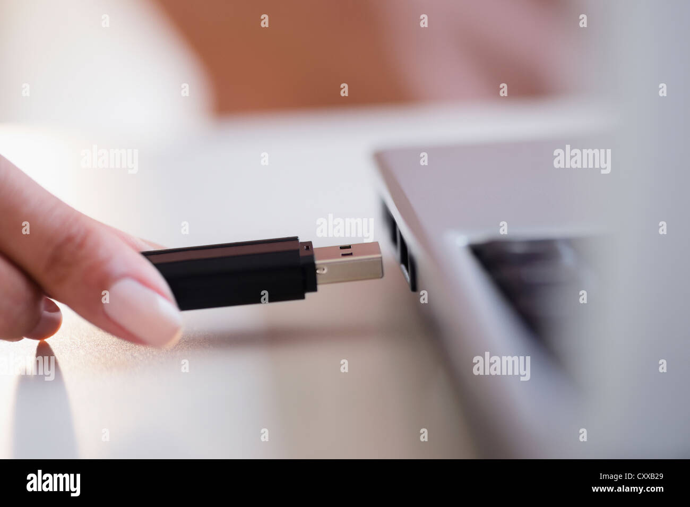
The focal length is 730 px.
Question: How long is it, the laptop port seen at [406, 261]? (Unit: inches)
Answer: About 0.5 in.

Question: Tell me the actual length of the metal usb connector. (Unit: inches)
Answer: About 0.5 in.

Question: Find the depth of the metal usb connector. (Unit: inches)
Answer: About 5.3 in.

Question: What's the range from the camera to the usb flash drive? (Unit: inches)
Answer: About 5.1 in.

